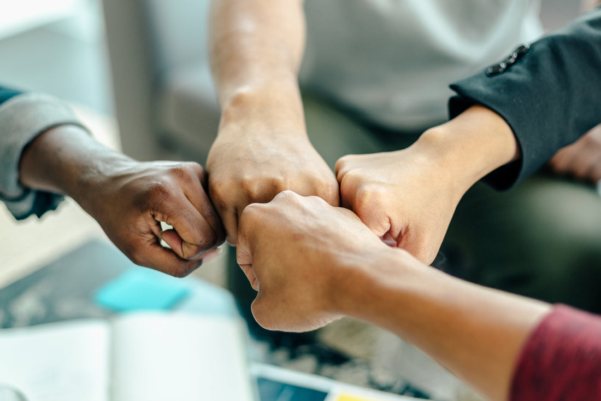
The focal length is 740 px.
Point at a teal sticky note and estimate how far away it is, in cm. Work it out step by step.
Pixel: (142, 291)
Endpoints: (95, 294), (189, 288)
Apparent size = √((189 - 95)² + (294 - 288)²) = 94 px
True size ≈ 7.8 cm
Distance = focal length · true size / apparent size = 740 · 7.8 / 94 = 61.4 cm
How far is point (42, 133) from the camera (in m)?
0.457
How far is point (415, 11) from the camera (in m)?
0.547
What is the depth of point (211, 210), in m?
0.412
